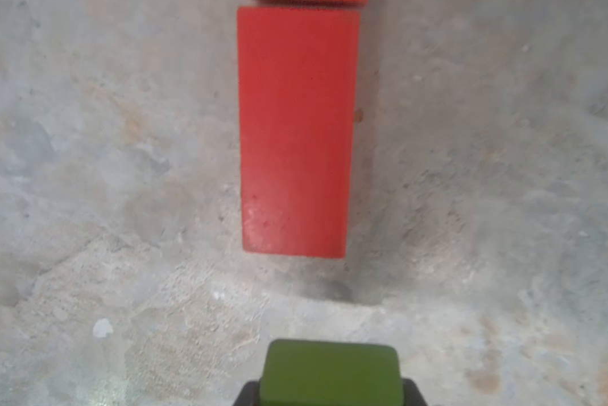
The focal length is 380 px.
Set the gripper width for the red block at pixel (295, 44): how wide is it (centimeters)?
I'd say 2.9 cm.

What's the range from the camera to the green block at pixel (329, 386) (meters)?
It's roughly 0.081 m from the lens.

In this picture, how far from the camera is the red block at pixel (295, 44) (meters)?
About 0.092 m.

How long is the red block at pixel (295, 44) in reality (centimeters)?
I'd guess 6.0 cm.

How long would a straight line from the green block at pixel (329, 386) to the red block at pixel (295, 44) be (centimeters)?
7.2 cm

